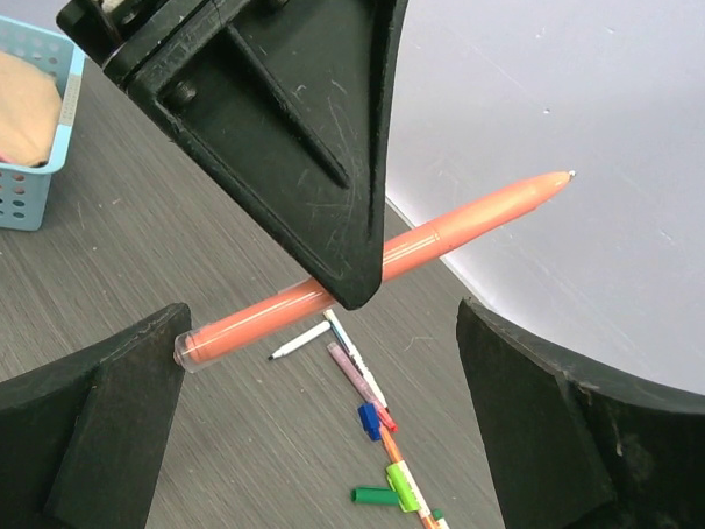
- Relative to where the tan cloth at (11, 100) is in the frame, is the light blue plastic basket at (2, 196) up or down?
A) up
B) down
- B)
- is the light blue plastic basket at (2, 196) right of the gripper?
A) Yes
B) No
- B)
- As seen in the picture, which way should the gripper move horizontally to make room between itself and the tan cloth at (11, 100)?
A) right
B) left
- A)
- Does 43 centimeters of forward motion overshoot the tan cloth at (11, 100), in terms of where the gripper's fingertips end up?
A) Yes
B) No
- A)
